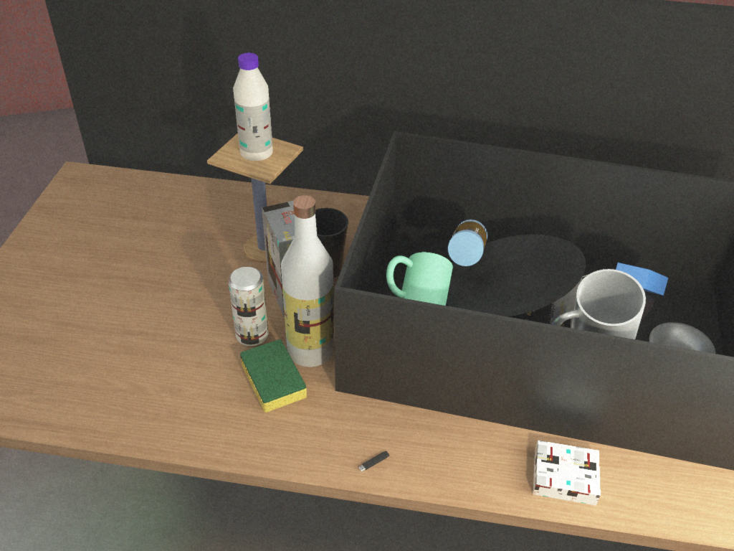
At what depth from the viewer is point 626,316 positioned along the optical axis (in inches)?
44.66

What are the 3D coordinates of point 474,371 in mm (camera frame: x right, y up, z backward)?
(152, -135, -1109)

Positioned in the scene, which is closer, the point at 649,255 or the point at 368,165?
the point at 649,255

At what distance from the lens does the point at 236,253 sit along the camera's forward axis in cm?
144.0

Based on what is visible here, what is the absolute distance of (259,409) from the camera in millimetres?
1186

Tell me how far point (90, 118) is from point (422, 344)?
98.5 cm

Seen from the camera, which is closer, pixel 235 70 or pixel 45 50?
pixel 235 70

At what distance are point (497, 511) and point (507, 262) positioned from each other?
0.401 m

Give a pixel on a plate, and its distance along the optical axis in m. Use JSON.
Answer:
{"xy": [517, 275], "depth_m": 1.230}

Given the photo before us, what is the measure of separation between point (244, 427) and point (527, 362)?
42.2cm

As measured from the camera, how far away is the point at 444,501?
3.541 ft

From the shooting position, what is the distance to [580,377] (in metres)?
1.068

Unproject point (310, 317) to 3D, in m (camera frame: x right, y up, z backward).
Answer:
(-0.085, -0.062, -1.170)

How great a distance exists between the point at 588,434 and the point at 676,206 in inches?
16.97

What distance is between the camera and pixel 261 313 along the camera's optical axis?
1236 millimetres

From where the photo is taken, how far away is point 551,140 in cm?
153.7

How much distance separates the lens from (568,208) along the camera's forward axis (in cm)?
136.5
